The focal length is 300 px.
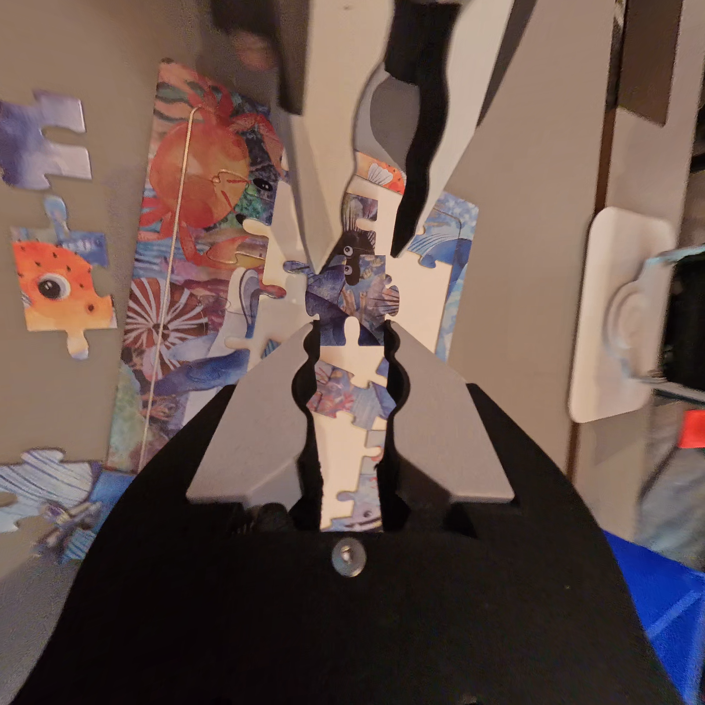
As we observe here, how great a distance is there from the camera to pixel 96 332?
15.0 cm

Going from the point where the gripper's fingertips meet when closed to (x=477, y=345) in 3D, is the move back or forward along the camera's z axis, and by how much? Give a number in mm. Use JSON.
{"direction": "forward", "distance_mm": 104}

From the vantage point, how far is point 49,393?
0.145 metres

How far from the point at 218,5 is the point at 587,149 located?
0.330 meters

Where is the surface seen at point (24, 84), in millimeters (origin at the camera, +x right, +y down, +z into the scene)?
(-142, -116, 128)

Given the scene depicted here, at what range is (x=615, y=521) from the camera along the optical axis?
0.407 metres

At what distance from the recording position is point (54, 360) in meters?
0.144

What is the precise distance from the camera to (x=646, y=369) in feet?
1.203

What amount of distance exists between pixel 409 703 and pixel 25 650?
240 mm

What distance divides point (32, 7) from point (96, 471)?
0.212m

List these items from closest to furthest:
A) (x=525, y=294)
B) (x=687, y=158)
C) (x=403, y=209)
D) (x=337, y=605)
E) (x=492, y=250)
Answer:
(x=337, y=605) < (x=403, y=209) < (x=492, y=250) < (x=525, y=294) < (x=687, y=158)

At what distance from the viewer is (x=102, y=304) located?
0.488ft

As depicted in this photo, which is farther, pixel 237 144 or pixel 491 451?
pixel 237 144

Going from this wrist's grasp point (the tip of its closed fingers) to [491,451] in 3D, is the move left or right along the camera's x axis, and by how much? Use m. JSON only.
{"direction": "right", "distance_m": 0.033}

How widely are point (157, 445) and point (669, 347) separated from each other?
4.898 feet

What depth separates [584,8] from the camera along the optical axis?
254 mm

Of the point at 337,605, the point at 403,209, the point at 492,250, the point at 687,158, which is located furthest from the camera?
the point at 687,158

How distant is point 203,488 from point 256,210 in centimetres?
15.8

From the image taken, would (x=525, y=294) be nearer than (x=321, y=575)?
No

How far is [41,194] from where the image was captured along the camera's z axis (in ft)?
0.443

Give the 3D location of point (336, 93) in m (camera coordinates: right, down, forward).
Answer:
(-0.005, -0.080, 0.092)

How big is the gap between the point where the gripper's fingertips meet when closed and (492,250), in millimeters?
167

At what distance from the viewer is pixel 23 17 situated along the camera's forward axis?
12.6 cm

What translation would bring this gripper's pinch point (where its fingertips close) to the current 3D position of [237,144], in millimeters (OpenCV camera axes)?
(-64, -100, 11)

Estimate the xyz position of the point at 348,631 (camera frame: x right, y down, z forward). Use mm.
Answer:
(-1, 39, 42)

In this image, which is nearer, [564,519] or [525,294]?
[564,519]

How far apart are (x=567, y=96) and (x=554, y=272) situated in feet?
0.493
